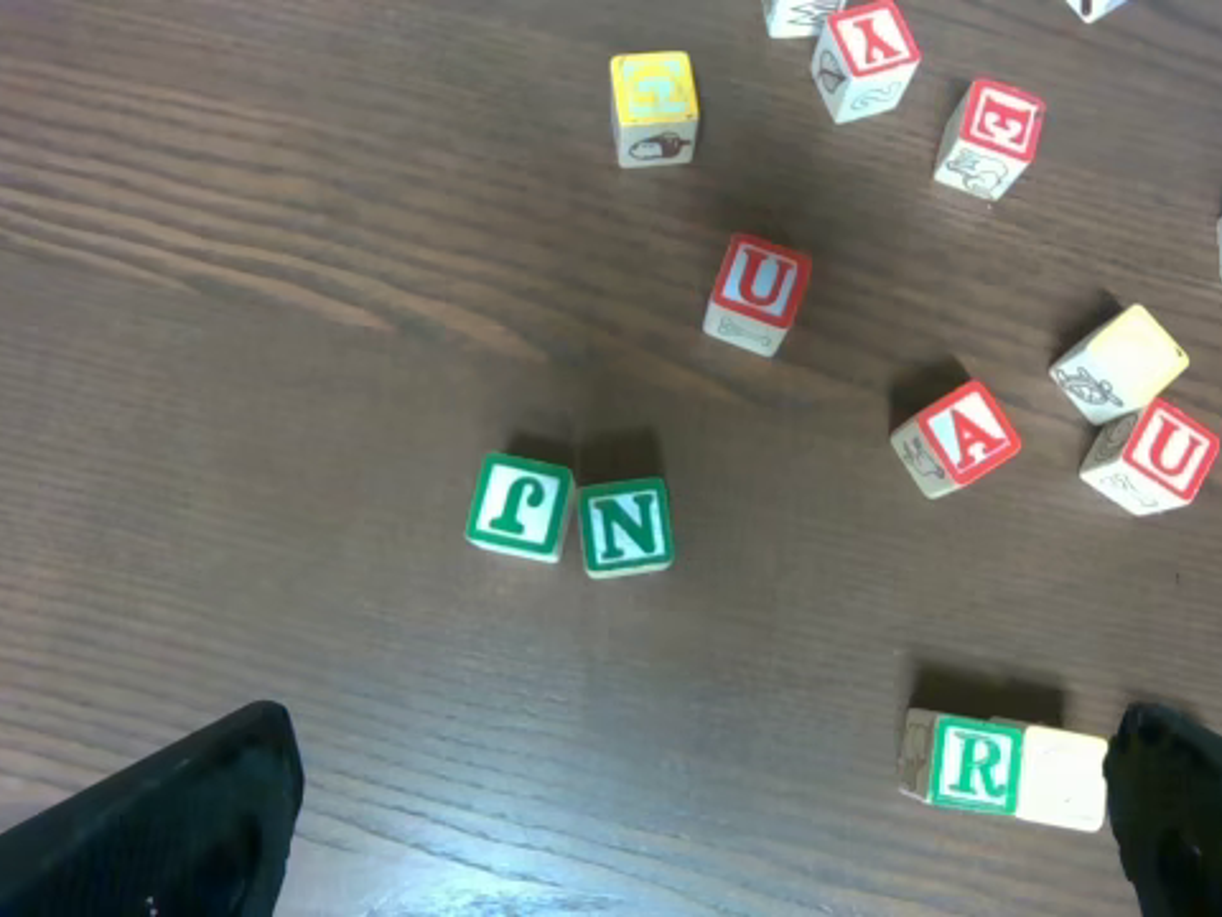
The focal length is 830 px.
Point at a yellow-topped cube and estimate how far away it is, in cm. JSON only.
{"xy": [653, 103], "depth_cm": 30.8}
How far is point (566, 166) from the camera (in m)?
0.33
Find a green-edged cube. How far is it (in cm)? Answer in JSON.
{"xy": [958, 752], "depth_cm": 27.0}
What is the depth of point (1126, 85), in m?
0.37
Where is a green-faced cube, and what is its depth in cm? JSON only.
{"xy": [523, 487], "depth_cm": 27.4}
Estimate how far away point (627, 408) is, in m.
0.31
